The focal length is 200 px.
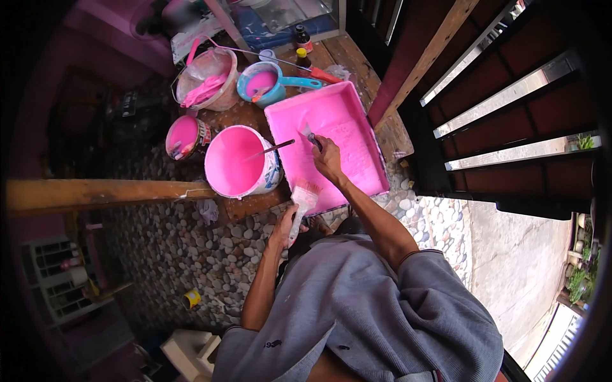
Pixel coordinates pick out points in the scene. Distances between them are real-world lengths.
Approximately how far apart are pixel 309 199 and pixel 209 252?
1.366 metres

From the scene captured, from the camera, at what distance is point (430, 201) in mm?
1261

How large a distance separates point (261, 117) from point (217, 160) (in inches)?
8.99

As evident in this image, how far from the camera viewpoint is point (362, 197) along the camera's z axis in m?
0.403

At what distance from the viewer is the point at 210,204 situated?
0.609m

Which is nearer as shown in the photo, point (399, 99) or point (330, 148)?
point (399, 99)

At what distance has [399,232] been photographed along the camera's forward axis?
344 mm

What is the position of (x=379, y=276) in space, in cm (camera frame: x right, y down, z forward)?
(12.2, 13.8, 29.6)

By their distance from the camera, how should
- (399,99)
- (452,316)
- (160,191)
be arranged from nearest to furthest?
(452,316) → (399,99) → (160,191)

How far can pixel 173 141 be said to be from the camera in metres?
0.533

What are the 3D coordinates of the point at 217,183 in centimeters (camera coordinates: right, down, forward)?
(-23.8, -3.3, 48.0)

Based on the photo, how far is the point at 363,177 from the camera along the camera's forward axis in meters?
0.558

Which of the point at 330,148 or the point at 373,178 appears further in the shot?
the point at 373,178

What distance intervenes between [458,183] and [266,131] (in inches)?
34.33

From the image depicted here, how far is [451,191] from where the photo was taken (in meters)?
0.793

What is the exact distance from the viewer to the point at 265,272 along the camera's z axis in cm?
41.5

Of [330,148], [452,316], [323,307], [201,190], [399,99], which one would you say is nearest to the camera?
[452,316]

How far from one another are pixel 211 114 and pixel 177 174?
4.183ft

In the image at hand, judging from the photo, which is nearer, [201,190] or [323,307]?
[323,307]

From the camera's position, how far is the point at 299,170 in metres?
0.569

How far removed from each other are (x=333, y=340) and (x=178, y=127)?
71.0cm

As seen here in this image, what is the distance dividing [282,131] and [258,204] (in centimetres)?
24.9

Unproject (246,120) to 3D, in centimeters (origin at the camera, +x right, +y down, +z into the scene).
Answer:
(-21.7, -26.7, 64.0)
